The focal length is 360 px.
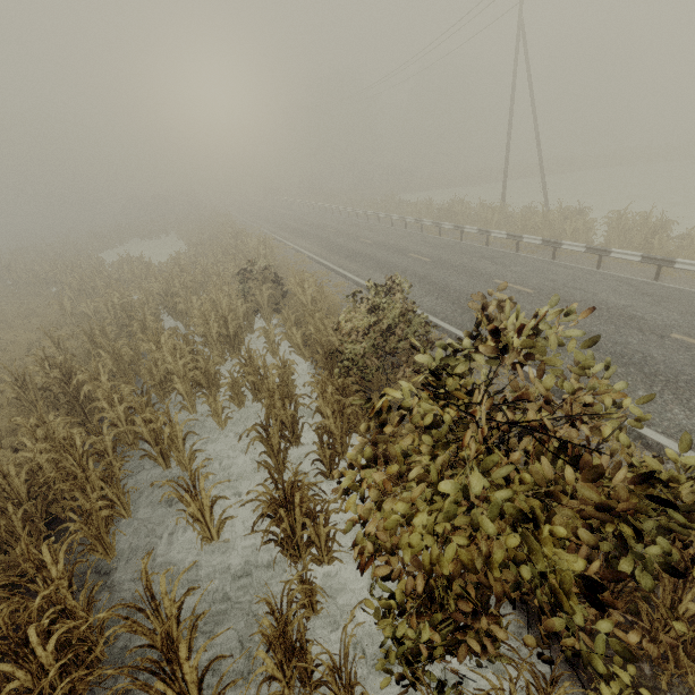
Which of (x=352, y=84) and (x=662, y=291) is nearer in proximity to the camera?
(x=662, y=291)

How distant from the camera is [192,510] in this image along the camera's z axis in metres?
5.32

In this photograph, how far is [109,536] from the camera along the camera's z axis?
248 inches

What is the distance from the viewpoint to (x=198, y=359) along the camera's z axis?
9761 millimetres

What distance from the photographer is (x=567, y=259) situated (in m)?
15.6

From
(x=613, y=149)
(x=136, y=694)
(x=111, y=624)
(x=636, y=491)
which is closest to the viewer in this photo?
(x=636, y=491)

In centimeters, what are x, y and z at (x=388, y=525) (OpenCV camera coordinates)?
(38, 163, 329)

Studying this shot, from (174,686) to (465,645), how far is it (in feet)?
9.07

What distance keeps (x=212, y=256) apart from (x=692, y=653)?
21.0 meters

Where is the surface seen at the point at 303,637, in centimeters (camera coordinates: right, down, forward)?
(-46, 304, 377)

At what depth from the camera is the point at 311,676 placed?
3909 millimetres

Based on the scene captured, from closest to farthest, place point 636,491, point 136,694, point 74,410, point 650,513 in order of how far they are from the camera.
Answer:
point 636,491 → point 650,513 → point 136,694 → point 74,410

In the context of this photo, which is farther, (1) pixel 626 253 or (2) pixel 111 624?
(1) pixel 626 253

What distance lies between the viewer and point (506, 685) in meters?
4.03

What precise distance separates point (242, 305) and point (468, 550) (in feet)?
37.0

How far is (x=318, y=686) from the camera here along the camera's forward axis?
3998 millimetres

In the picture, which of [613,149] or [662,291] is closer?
[662,291]

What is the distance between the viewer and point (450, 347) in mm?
3647

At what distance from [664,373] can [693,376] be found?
1.46 ft
